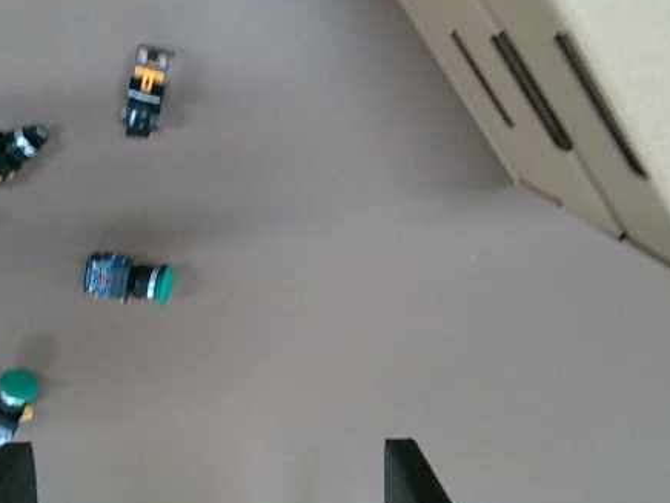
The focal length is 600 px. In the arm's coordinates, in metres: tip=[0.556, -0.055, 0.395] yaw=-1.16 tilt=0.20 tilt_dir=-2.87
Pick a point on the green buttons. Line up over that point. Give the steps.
Green buttons: at (128, 280)
Spot straight below the gripper: (245, 162)
Offset right in the picture ~ -0.109 m
Offset up in the picture ~ -0.106 m
Picture right, in the arm's axes = (cos(yaw), sin(yaw)) = (cos(-1.16), sin(-1.16)) = (0.399, -0.917)
Picture up, in the arm's axes = (-sin(yaw), cos(yaw)) = (0.917, 0.399)
Move = offset right * picture right + offset up * picture up = -0.109 * (0.399, -0.917) + (-0.106) * (0.917, 0.399) = (-0.141, 0.058) m
New position = tip + move = (0.556, -0.055) + (-0.141, 0.058) = (0.415, 0.003) m
Distance to move = sqrt((-0.141)**2 + 0.058**2) = 0.152 m
Lined up before the move (within 0.02 m)? 0.152 >= 0.02, so no
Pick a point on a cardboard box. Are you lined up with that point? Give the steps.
Cardboard box: at (615, 48)
Spot straight below the gripper: (245, 162)
Offset right in the picture ~ 0.177 m
Offset up in the picture ~ 0.103 m
Picture right, in the arm's axes = (cos(yaw), sin(yaw)) = (cos(-1.16), sin(-1.16)) = (0.399, -0.917)
Picture up, in the arm's axes = (-sin(yaw), cos(yaw)) = (0.917, 0.399)
Move = offset right * picture right + offset up * picture up = 0.177 * (0.399, -0.917) + 0.103 * (0.917, 0.399) = (0.165, -0.121) m
New position = tip + move = (0.556, -0.055) + (0.165, -0.121) = (0.721, -0.176) m
Distance to move = sqrt(0.165**2 + (-0.121)**2) = 0.205 m
Lined up (within 0.02 m)? 0.205 >= 0.02, so no
